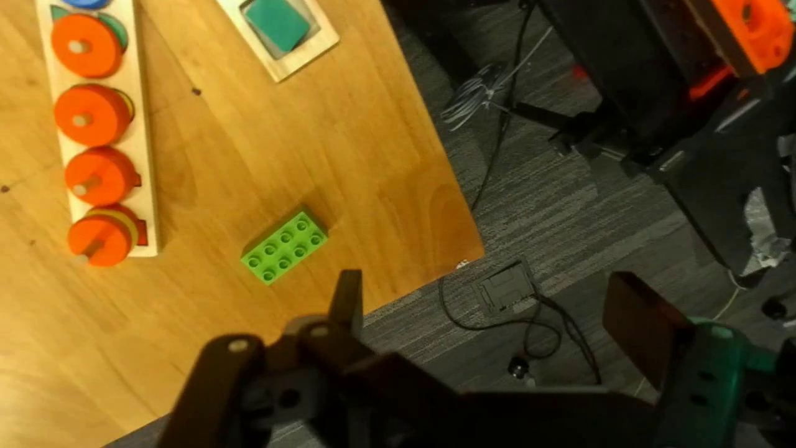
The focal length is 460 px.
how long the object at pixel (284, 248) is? 7 centimetres
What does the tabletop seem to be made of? Wood
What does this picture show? A robot gripper is above a wooden table with some colourful toys on it, next to a grey floor with cables and dark equipment.
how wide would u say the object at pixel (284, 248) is 3 centimetres
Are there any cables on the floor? Yes, there are cables on the floor.
